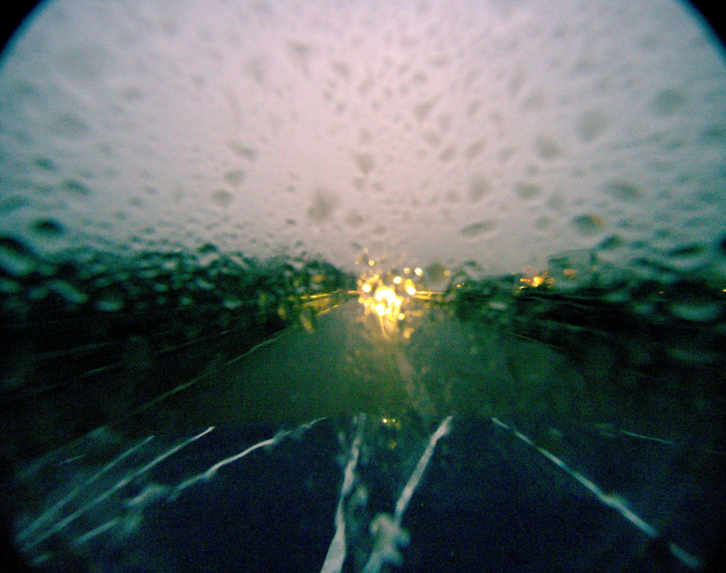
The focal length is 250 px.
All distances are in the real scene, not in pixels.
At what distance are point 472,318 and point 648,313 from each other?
7.20 metres

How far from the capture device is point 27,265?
179 feet

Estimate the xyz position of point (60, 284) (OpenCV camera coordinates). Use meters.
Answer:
(-70.94, -1.12, 59.41)

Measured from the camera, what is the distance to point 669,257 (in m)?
36.4

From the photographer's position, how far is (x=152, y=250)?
244 ft

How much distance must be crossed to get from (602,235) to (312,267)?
3965 cm

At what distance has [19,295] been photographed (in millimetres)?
52802

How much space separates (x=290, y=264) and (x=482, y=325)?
76.2 ft

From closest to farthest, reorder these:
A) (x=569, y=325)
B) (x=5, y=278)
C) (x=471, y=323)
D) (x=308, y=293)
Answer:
(x=569, y=325), (x=471, y=323), (x=308, y=293), (x=5, y=278)

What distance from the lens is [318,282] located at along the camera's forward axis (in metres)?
38.1

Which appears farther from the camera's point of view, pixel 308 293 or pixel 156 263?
pixel 156 263

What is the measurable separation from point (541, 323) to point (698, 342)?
153 inches

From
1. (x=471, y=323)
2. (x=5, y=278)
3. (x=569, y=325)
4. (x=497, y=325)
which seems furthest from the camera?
(x=5, y=278)

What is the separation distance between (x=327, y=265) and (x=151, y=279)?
2612 inches

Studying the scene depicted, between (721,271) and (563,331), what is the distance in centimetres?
11096

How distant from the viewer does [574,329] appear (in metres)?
6.69

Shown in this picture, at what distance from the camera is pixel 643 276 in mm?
18722

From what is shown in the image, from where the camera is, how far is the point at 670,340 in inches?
177

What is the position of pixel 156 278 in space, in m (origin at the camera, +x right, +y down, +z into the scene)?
(-60.53, -3.06, 74.21)

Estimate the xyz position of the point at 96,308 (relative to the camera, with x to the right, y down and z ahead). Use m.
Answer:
(-69.56, 4.87, 66.17)

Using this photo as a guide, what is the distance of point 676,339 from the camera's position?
438 cm

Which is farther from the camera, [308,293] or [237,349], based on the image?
[308,293]

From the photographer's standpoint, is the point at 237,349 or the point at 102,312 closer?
the point at 237,349
